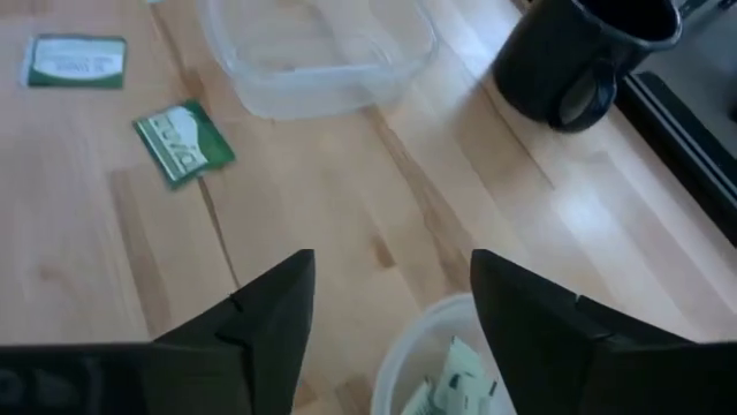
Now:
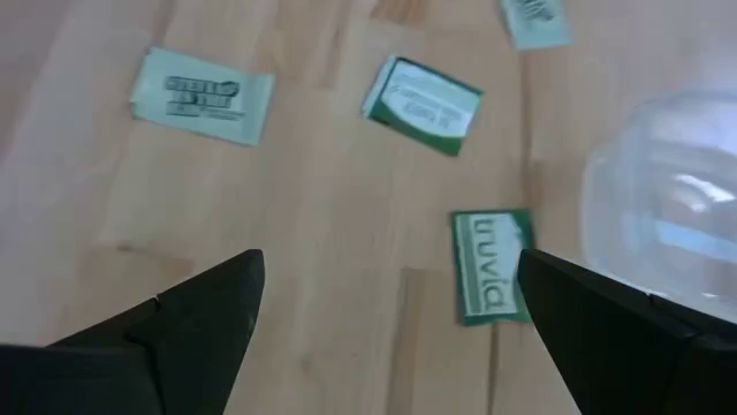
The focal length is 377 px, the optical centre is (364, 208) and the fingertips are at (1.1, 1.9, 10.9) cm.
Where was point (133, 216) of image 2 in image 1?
out of view
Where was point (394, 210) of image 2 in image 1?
[82, 138]
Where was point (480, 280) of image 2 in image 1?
[173, 153]
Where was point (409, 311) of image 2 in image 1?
[125, 198]
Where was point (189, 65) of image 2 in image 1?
out of view
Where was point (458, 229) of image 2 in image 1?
[143, 130]
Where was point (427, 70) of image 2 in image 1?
[68, 38]
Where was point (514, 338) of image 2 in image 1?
[219, 183]
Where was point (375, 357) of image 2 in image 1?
[109, 239]
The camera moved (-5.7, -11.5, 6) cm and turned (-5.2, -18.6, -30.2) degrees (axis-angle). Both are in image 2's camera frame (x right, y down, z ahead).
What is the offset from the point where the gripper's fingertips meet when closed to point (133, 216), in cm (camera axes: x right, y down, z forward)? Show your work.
In image 1: out of view, so can't triangulate
Depth by eye ≈ 16.2 cm
Right of the camera ≈ -10.1 cm
Down from the camera ≈ 0.3 cm
From the fingertips = (right, down, depth) − fingertips = (-10.1, 0.3, 16.2) − (1.1, 1.9, 10.9) = (-11.2, -1.6, 5.3) cm
Between the fingers? no
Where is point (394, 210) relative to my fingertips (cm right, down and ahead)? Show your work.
In image 1: (82, 138)
Lens distortion: small
Corrected for the turn = (82, 138) rotated by (5.2, 18.6, 30.2) degrees = (299, 26)
Shift in y = 26 − 210 = -184 px
Pixels from centre = 26 − 208 = -182 px
Depth = (focal length × move down − pixels from centre × move ahead) / shift = (377 × (-11.5) − (-182) × 6) / (-184) = (-4335.5 − (-1092)) / (-184) = -3243.5 / (-184) = 17.6 cm
Right of the camera = (x − centre x) × depth / focal length = (394 − 364) × 17.6 / 377 = 1.4 cm
Down from the camera = (y − centre y) × depth / focal length = (210 − 208) × 17.6 / 377 = 0.1 cm
From the fingertips = (right, down, depth) − fingertips = (1.4, 0.1, 17.6) − (1.1, 1.9, 10.9) = (0.3, -1.8, 6.7) cm
Between the fingers? no
